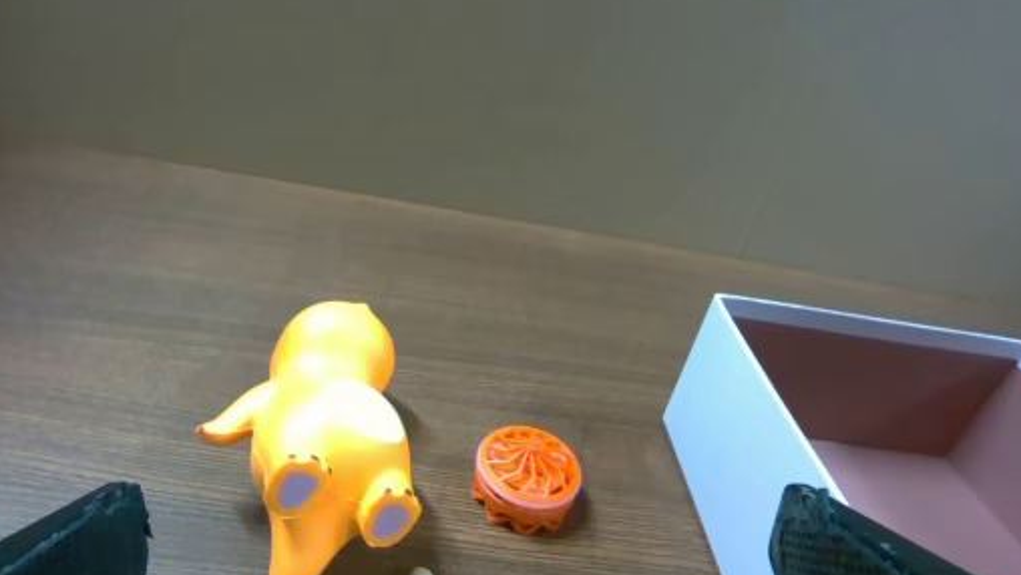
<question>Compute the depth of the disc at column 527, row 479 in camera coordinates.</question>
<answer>~30.7 cm</answer>
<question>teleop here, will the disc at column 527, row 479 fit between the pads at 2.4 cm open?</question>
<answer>No</answer>
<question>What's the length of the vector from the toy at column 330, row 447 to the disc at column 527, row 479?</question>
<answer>~10.7 cm</answer>
